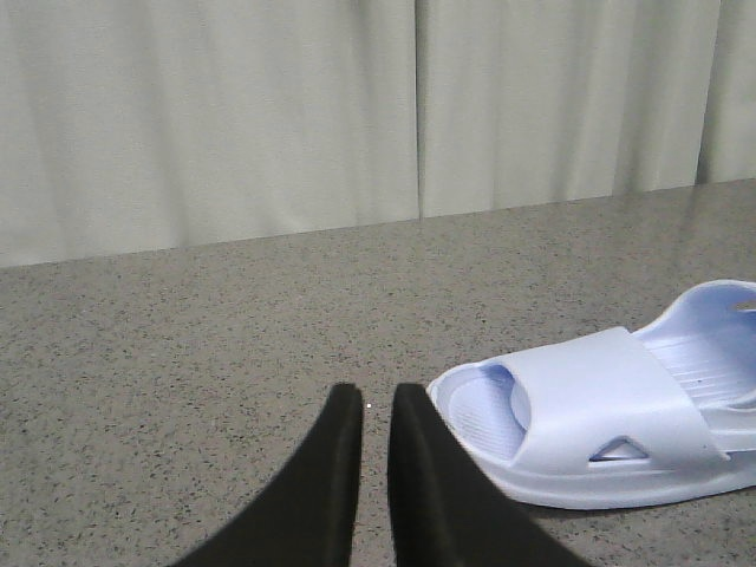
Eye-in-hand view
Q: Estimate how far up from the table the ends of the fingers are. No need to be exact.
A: ~6 inches
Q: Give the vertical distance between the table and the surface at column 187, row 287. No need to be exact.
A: ~0 inches
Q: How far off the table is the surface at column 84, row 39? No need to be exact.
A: ~8 inches
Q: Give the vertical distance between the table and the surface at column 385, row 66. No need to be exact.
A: ~6 inches
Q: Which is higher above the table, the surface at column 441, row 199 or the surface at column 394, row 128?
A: The surface at column 394, row 128
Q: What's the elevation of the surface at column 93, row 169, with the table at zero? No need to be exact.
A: ~3 inches
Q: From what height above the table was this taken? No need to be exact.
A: ~9 inches
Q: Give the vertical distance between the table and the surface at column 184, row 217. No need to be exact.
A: ~1 inch
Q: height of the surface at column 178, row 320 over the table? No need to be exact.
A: ~0 inches
